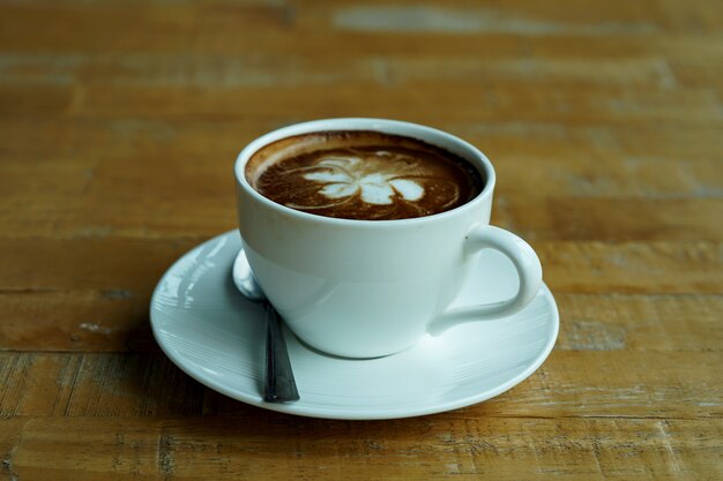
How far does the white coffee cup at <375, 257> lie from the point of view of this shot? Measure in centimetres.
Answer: 48.0 centimetres
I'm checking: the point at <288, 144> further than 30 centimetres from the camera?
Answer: yes
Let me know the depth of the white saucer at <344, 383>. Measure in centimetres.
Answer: 48.7 centimetres
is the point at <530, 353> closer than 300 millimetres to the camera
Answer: no
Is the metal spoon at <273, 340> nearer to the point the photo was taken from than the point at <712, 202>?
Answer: yes
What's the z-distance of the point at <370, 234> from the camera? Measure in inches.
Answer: 18.7 inches
